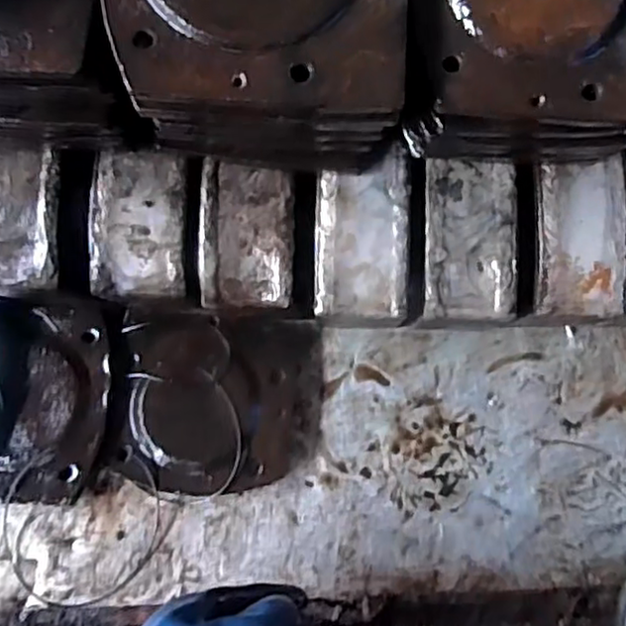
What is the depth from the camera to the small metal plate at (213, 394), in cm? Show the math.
Edge pixels: (114, 404), (319, 404)
True size across the line of sight ~ 17.3 cm
Apparent size = 319 - 114 = 205 px
Focal length ~ 660 px
Distance = focal length * true size / apparent size = 660 * 17.3 / 205 = 55.7 cm
